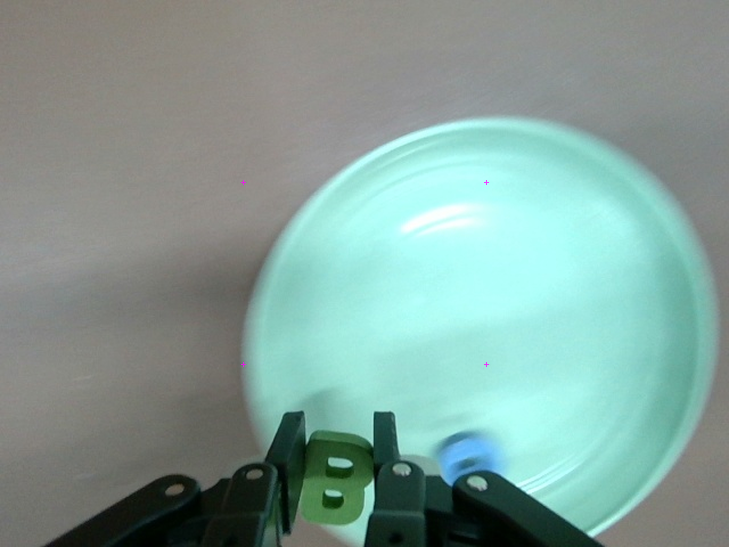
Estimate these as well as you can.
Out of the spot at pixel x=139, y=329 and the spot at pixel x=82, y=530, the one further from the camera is the spot at pixel x=139, y=329.
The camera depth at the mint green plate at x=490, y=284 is 205 millimetres.
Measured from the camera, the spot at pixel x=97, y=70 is 188 millimetres away.
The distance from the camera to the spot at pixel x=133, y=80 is 190 millimetres.
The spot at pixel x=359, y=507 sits 143 millimetres from the camera.
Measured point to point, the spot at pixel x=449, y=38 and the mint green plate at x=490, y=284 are 111 millimetres apart.
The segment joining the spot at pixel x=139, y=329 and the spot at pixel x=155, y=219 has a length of 52 millimetres.
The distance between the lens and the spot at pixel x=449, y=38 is 193 millimetres.
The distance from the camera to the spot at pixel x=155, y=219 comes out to 198 millimetres.
